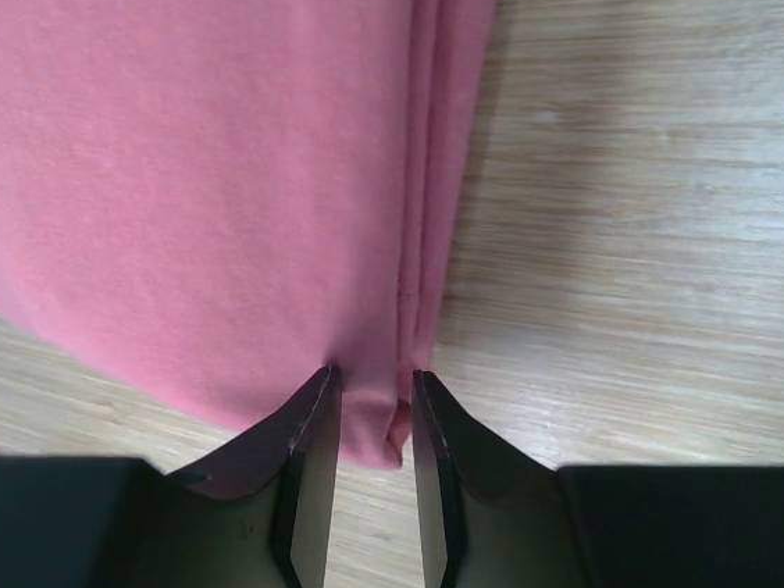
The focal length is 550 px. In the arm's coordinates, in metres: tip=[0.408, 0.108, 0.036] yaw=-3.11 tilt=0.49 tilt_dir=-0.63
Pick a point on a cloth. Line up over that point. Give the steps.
Cloth: pixel (200, 177)
Going straight down, the gripper lands at: (373, 377)
Offset right in the image ≈ -0.047 m
Offset up in the image ≈ 0.051 m
Image right, in the arm's axes = (cos(yaw), sin(yaw)) = (cos(-3.11), sin(-3.11)) = (-1.000, -0.032)
Image up, in the arm's axes = (-sin(yaw), cos(yaw)) = (0.032, -1.000)
Move = offset right · image right + offset up · image up = -0.047 · (-1.000, -0.032) + 0.051 · (0.032, -1.000) = (0.049, -0.049) m
New position = tip + move = (0.408, 0.108) + (0.049, -0.049) = (0.457, 0.059) m
Length of the move = √(0.049² + (-0.049)²) = 0.069 m
Lined up before moving (within 0.02 m)? 0.069 ≥ 0.02, so no
